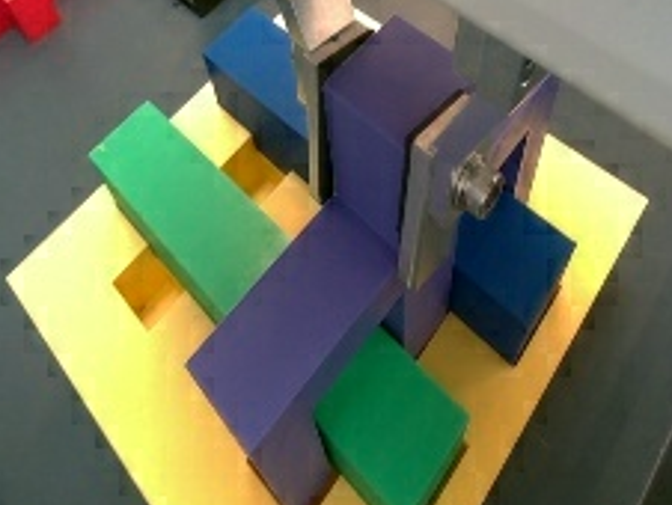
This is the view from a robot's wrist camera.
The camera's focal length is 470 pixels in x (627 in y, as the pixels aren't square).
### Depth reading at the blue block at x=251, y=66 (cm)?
~24.3 cm

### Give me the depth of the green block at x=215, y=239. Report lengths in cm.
~20.2 cm

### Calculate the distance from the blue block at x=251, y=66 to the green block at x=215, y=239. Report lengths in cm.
~8.4 cm

